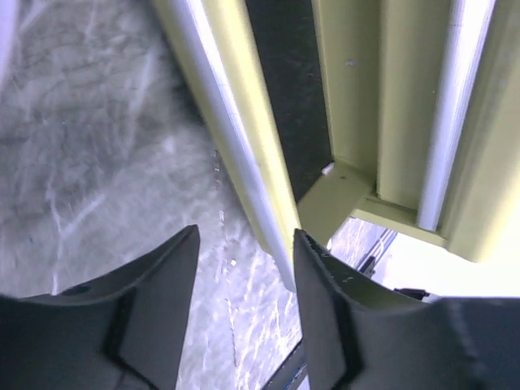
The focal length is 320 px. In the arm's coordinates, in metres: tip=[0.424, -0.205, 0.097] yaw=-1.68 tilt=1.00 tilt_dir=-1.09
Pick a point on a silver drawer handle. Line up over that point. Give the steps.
Silver drawer handle: pixel (227, 138)
Where the gripper would land: (147, 194)
Gap right in the picture ≈ 0.020 m
Gap up in the picture ≈ 0.037 m
Picture right, in the arm's axes = (cos(yaw), sin(yaw)) = (cos(-1.68), sin(-1.68)) = (-0.109, -0.994)
Picture up, in the arm's axes = (-sin(yaw), cos(yaw)) = (0.994, -0.109)
Move = gap right × picture right + gap up × picture up = 0.020 × (-0.109, -0.994) + 0.037 × (0.994, -0.109) = (0.035, -0.024) m
Target = tip + move = (0.424, -0.205) + (0.035, -0.024) = (0.459, -0.229) m
Length of the move = √(0.035² + (-0.024)²) = 0.042 m
Lined up to begin with (within 0.02 m)? 0.042 ≥ 0.02, so no
